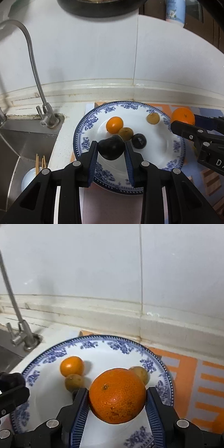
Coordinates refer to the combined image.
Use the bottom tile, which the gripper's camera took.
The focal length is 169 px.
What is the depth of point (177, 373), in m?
0.22
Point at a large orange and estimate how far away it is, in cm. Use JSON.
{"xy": [118, 395], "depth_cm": 10.1}
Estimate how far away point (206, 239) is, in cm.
16.3
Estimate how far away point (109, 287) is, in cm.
27.6
